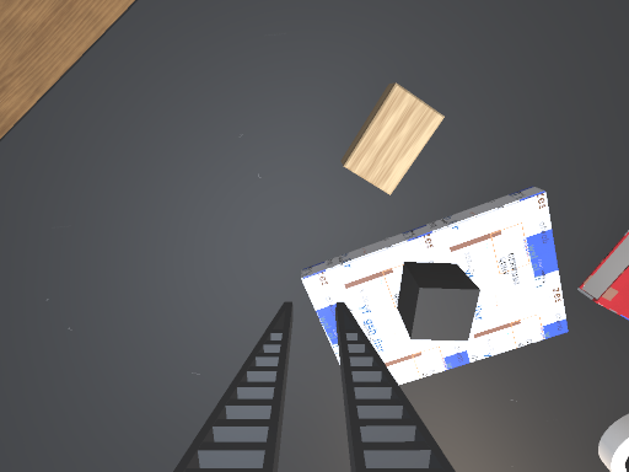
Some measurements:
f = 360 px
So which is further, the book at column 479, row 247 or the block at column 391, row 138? The book, it's more distant.
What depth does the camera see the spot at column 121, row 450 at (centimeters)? Depth: 35.8 cm.
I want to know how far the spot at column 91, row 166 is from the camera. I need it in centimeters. About 26.0 cm from the camera.
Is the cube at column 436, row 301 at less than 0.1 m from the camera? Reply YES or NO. NO
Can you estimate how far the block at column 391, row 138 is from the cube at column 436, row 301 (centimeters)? approx 11.1 cm
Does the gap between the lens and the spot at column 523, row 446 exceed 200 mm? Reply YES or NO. YES
